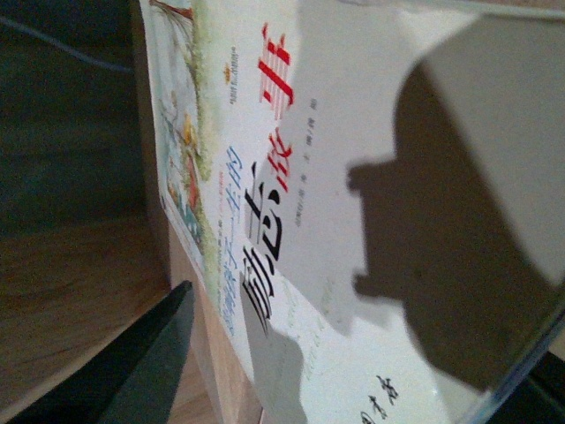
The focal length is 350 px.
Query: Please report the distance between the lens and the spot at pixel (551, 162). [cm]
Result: Approx. 5.1 cm
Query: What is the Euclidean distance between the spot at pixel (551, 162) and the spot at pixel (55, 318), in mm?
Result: Approx. 381 mm
